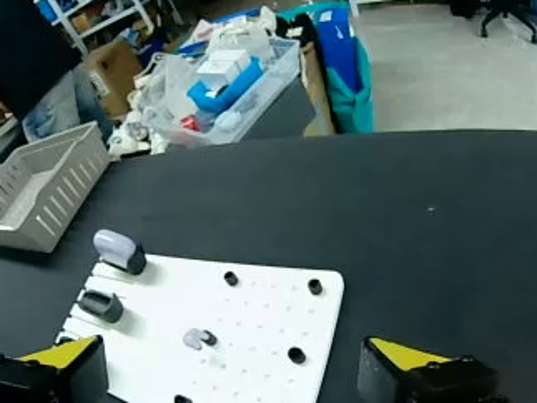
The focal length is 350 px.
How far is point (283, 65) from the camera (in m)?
0.732
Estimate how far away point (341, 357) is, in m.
0.244
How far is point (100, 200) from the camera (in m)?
0.540
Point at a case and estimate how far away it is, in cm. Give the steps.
Pixel: (118, 248)
Edges: (93, 239), (145, 263)
Apparent size = √((145 - 93)² + (263 - 239)²) = 57 px
True size ≈ 6.1 cm
Depth = focal length × true size / apparent size = 350 × 6.1 / 57 = 37.5 cm
